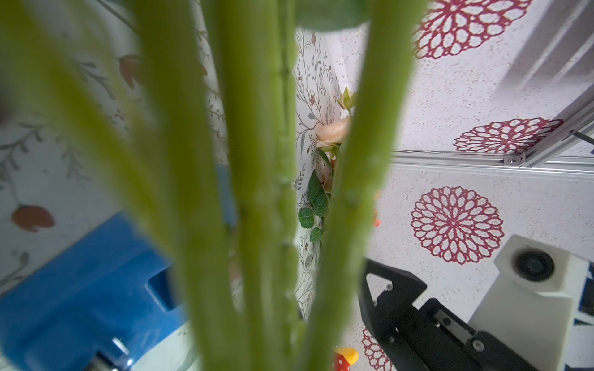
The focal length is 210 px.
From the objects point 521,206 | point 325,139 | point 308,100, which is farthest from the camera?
point 521,206

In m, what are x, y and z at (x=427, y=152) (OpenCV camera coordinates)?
(0.440, -0.089, 0.629)

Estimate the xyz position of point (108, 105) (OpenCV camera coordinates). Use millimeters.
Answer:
(-75, -32, 89)

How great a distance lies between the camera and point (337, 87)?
1.283ft

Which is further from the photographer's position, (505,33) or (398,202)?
(398,202)

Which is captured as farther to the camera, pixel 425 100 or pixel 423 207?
pixel 423 207

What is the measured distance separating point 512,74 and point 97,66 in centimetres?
54.2

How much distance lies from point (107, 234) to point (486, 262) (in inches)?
30.46

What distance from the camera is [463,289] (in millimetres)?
545

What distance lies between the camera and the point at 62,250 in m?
0.080

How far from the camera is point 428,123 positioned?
50.7 cm

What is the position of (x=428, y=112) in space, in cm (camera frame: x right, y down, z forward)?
(33.3, -15.4, 47.2)

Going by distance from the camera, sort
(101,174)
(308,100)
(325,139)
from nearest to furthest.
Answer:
(101,174) < (308,100) < (325,139)

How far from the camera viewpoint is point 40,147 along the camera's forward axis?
73mm

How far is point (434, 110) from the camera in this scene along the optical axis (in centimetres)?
46.2

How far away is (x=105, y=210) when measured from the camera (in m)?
0.090

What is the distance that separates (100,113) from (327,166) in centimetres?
30.3

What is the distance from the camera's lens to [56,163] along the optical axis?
7.7cm

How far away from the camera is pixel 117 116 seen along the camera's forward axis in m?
0.093

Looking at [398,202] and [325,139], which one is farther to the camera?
[398,202]

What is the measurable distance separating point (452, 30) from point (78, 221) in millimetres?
462

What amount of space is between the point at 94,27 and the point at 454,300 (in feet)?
2.586

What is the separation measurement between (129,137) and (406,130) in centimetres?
62.5
